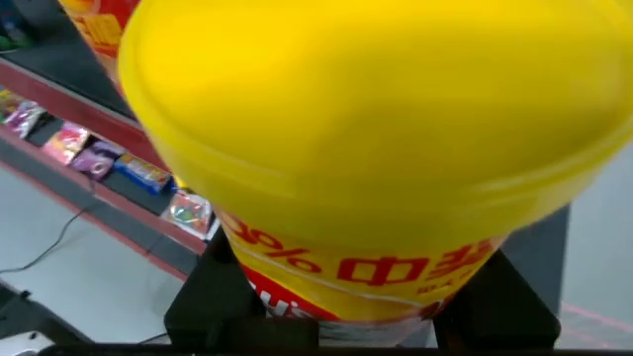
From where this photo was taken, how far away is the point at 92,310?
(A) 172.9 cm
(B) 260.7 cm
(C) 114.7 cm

(C) 114.7 cm

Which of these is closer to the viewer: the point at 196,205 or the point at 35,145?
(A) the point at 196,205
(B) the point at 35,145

(A) the point at 196,205

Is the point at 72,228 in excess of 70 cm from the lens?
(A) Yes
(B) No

(A) Yes

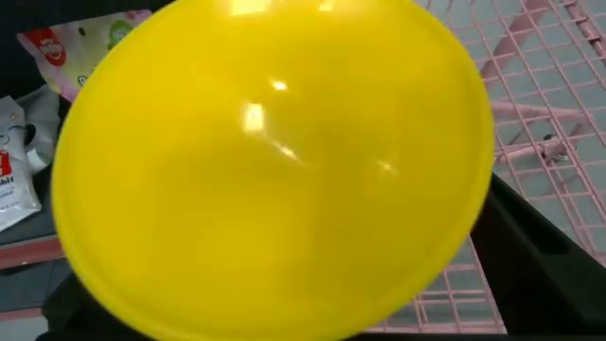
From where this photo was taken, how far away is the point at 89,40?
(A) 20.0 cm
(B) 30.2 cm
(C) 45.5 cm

(B) 30.2 cm

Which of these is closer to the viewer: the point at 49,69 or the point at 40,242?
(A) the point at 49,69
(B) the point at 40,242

(A) the point at 49,69

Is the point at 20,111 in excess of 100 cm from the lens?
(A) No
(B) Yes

(A) No

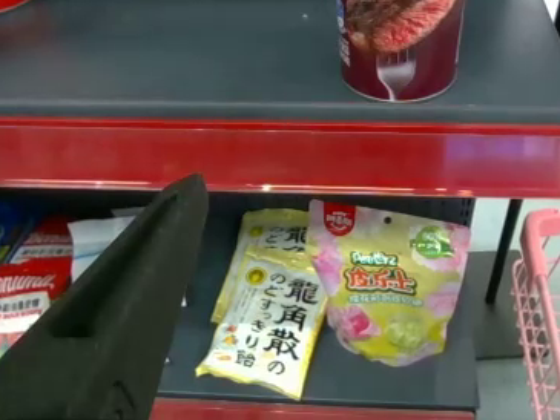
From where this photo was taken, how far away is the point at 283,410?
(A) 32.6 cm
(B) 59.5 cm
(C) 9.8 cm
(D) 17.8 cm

(B) 59.5 cm

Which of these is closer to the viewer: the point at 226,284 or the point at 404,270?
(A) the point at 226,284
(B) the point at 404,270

(B) the point at 404,270

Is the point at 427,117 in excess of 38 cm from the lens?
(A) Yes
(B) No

(B) No

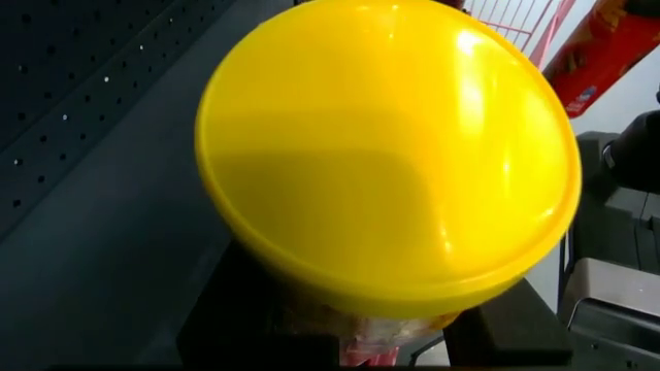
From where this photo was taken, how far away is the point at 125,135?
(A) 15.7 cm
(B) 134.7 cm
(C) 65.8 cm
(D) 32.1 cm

(D) 32.1 cm

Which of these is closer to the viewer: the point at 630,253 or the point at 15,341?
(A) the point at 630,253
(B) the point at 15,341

(B) the point at 15,341

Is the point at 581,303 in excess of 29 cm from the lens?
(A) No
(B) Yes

(B) Yes

